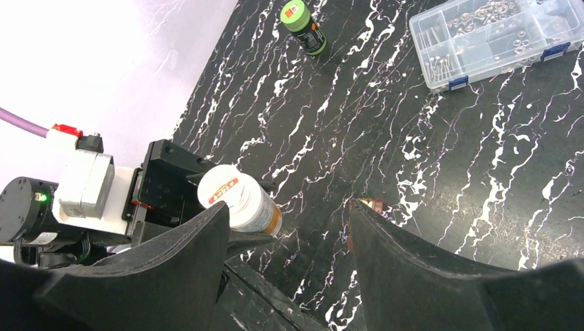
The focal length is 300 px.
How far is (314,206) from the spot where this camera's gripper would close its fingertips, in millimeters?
404

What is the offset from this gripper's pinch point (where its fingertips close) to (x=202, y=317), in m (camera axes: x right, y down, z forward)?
(-0.030, 0.034, -0.044)

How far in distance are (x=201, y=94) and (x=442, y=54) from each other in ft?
1.835

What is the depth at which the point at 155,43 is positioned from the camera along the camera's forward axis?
2.304 ft

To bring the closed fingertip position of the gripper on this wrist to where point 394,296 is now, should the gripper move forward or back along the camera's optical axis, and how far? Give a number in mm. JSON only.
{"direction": "back", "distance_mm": 66}

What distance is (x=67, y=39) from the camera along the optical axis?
0.577 m

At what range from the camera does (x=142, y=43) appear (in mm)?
682

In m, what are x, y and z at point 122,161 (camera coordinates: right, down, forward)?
(-0.437, -0.019, 0.764)

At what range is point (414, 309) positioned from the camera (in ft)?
0.229

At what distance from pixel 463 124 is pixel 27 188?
53.8 centimetres

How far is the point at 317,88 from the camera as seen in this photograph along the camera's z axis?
23.75 inches

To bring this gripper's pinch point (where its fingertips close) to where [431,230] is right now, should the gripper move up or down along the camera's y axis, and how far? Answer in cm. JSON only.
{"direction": "down", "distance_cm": 7.4}

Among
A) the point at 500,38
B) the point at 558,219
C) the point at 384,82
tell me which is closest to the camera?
the point at 558,219

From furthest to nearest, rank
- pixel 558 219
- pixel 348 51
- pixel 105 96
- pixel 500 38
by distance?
1. pixel 105 96
2. pixel 348 51
3. pixel 500 38
4. pixel 558 219

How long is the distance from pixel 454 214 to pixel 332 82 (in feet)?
1.063

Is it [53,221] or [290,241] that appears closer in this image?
[53,221]

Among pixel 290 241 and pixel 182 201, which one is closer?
pixel 182 201

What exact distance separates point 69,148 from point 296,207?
395 mm

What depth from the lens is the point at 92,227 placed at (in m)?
0.231

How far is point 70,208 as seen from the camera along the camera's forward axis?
0.688 ft

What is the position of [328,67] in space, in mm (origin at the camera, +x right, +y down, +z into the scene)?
(73, -203, 602)

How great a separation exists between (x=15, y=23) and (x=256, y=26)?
45.8 centimetres

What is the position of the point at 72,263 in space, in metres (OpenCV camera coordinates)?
(-0.234, 0.101, 0.315)

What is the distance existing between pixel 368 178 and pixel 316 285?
0.203m

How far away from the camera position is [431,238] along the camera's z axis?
44.5 cm

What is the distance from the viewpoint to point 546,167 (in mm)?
399
